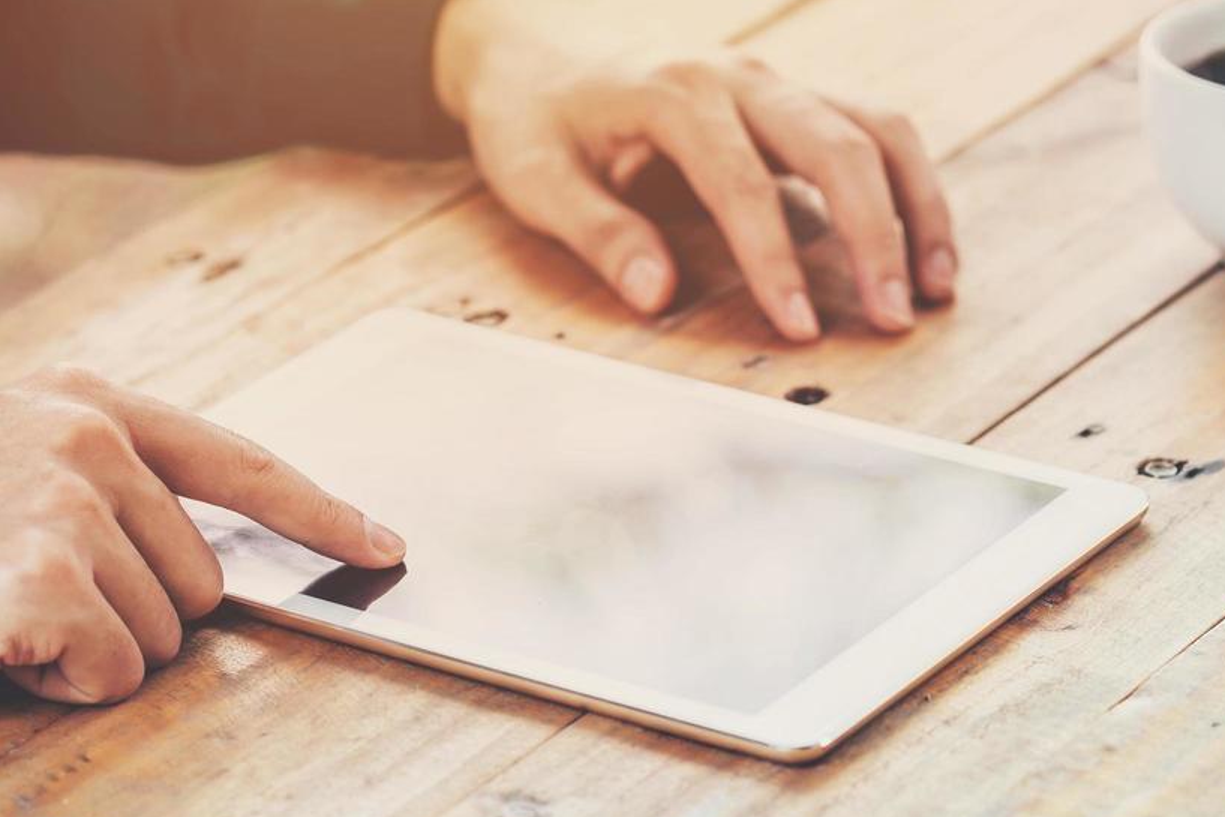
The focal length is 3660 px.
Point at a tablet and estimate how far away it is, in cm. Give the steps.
Position in the image: (646, 534)
Edge pixels: (197, 507), (1108, 540)
Size in pixels = √((1108 - 197)² + (540 - 507)²) = 912 px
Actual size ≈ 21.8 cm
Depth = focal length × actual size / size in pixels = 3660 × 21.8 / 912 = 87.5 cm
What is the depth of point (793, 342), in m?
0.980
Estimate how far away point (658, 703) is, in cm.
81.2
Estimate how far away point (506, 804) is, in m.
0.790
